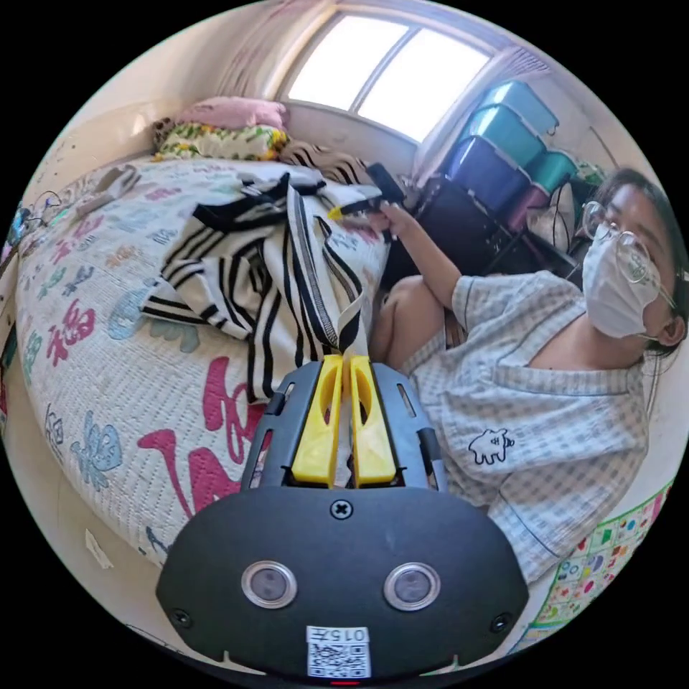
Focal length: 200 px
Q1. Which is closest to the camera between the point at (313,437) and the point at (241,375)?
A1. point at (313,437)

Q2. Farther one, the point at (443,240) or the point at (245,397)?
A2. point at (443,240)

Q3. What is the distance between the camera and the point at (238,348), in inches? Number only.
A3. 9.0

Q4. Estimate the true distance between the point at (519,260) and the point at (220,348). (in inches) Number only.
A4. 59.0

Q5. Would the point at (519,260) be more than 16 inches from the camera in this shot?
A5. Yes.

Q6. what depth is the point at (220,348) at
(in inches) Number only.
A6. 8.6

